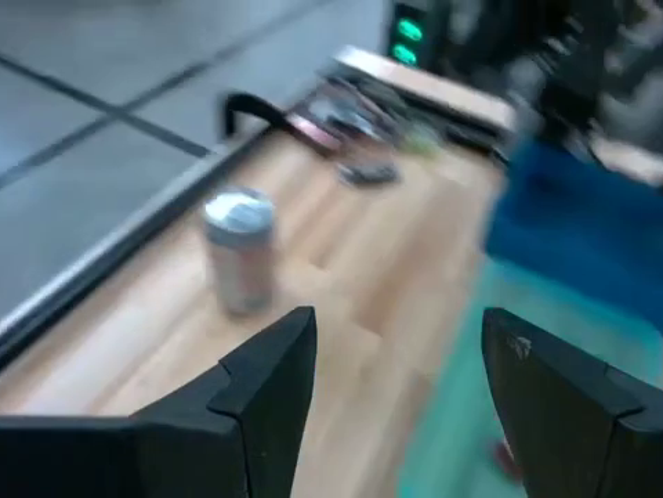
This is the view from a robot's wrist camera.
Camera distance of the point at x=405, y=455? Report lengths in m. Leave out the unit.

0.39

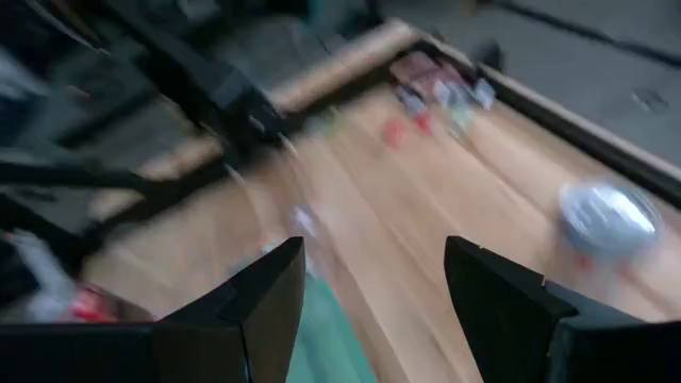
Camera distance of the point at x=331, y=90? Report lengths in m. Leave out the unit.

0.67

